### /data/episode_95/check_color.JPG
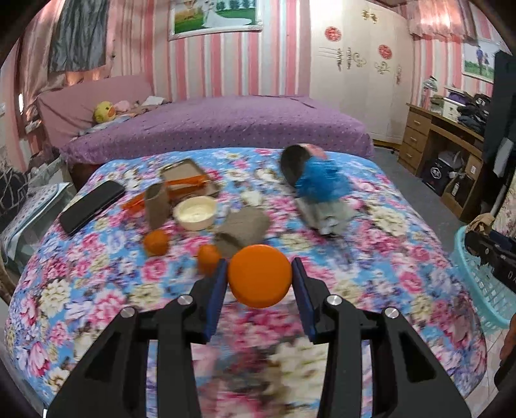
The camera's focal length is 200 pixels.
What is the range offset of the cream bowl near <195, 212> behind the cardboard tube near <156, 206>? The distance from the camera to the cream bowl near <195, 212> minus the distance to the cardboard tube near <156, 206> comes out to 0.040 m.
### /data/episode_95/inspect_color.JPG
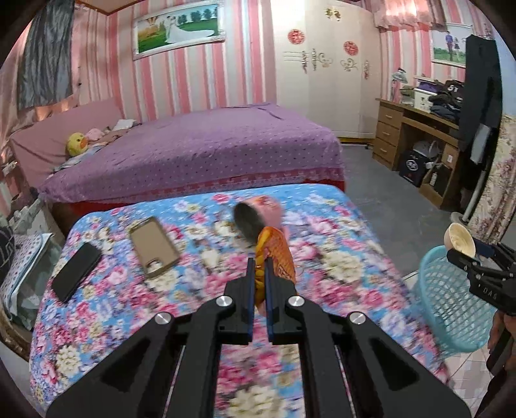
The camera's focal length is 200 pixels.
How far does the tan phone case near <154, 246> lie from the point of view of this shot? From the viewpoint of this photo, the tan phone case near <154, 246> is 0.345 m away.
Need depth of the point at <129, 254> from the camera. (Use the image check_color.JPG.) Relative to the camera, the point at <129, 254> sits at a depth of 0.214 m.
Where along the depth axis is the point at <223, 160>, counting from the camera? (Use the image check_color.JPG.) The point at <223, 160> lies at roughly 0.402 m from the camera.
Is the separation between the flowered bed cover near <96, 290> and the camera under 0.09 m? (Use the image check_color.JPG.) No.
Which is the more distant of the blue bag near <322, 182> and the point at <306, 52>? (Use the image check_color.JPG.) Given the blue bag near <322, 182> and the point at <306, 52>, the farther one from the lens is the point at <306, 52>.
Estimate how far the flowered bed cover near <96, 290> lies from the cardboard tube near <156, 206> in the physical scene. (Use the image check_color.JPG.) The flowered bed cover near <96, 290> lies at a distance from the cardboard tube near <156, 206> of about 0.137 m.
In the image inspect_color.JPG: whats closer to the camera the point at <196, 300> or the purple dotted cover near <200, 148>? Out of the point at <196, 300> and the purple dotted cover near <200, 148>, closest to the camera is the point at <196, 300>.
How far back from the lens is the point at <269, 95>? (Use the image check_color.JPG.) Measured from the camera, the point at <269, 95> is 2.280 m away.
